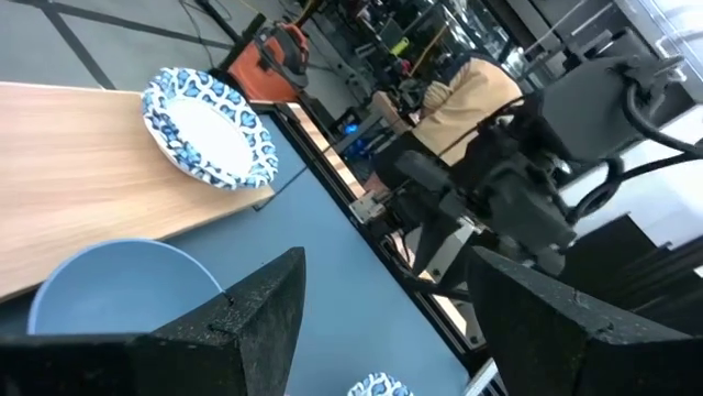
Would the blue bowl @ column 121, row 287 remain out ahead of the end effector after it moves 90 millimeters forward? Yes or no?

yes

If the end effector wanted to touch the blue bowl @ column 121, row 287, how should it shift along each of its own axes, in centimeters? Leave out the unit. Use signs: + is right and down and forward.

[-22.5, 12.9, 17.9]

